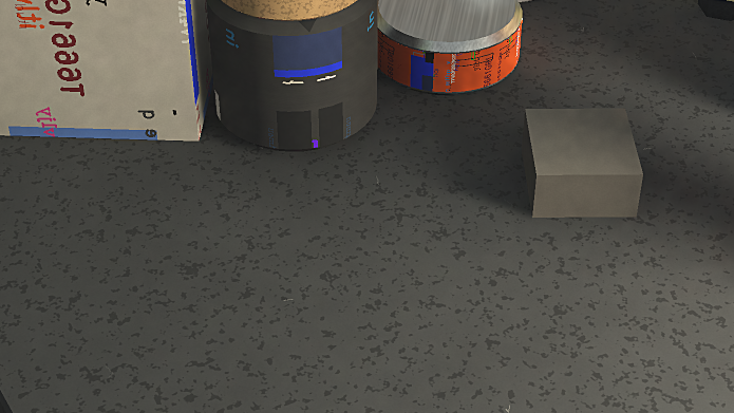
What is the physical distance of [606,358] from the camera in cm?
59.4

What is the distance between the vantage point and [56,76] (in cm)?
69.3

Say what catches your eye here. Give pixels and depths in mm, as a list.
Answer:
- can (447, 32): 734 mm
- jar (293, 34): 657 mm
- block (581, 163): 658 mm

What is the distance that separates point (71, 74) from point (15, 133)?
0.174 ft

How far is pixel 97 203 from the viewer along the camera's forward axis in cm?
67.6

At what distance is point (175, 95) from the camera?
27.43 inches

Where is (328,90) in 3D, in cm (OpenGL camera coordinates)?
(-1.9, 5.9, -68.2)

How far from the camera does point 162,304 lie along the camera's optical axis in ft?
2.034

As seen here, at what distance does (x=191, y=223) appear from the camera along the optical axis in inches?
26.16

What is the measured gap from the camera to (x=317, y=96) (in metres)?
0.682

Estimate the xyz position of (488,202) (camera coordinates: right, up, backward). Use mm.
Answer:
(61, 2, -677)

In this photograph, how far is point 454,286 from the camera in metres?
0.629
